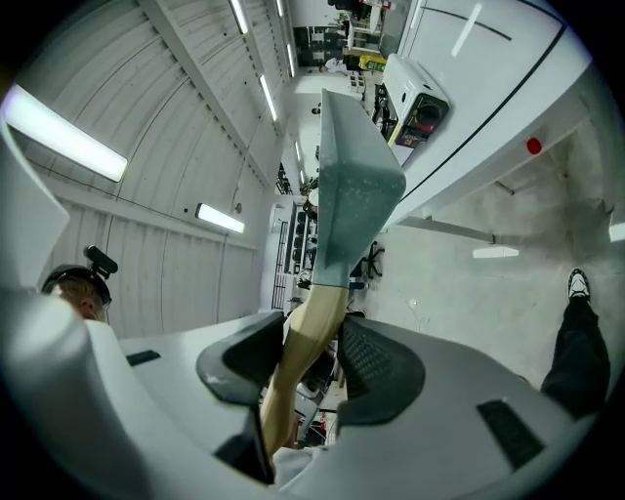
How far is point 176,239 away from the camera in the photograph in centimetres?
158.2

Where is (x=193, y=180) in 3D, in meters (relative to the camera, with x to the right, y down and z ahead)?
(-1.757, -0.968, 1.731)

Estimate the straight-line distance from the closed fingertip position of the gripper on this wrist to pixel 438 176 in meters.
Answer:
0.361

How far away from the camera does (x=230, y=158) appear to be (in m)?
2.463

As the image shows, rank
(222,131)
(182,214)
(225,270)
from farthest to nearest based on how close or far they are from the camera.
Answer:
(225,270)
(222,131)
(182,214)

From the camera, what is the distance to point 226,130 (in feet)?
6.773

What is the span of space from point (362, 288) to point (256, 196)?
3.561 metres

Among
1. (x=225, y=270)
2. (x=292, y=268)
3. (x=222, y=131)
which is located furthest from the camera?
(x=292, y=268)

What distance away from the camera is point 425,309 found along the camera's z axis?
111.1cm

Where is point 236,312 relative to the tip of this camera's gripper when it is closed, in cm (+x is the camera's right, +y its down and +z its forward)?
(-190.9, 163.2, 320.6)

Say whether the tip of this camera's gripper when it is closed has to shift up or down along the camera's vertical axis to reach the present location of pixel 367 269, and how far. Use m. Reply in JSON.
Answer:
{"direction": "down", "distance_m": 0.386}

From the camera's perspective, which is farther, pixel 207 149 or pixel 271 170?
pixel 271 170

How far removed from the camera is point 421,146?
278mm

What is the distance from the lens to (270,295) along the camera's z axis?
16.031 ft

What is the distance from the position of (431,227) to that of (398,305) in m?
1.420

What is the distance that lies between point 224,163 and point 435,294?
11.743 feet

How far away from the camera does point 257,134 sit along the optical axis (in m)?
3.114

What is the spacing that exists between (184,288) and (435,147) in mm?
2803

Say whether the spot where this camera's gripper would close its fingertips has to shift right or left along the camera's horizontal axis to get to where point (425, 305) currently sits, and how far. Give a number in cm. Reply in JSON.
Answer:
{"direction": "right", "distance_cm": 105.9}

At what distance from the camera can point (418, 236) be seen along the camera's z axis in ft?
4.521

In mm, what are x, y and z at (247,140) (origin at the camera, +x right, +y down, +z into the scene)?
(-1499, -2435, 2820)

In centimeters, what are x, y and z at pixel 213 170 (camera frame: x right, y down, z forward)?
(-170.2, -129.1, 209.5)

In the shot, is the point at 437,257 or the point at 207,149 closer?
the point at 437,257

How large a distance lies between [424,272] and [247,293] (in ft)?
13.406

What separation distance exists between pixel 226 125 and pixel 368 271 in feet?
12.149

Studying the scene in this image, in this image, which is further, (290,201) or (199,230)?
(290,201)

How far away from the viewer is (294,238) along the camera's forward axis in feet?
12.524
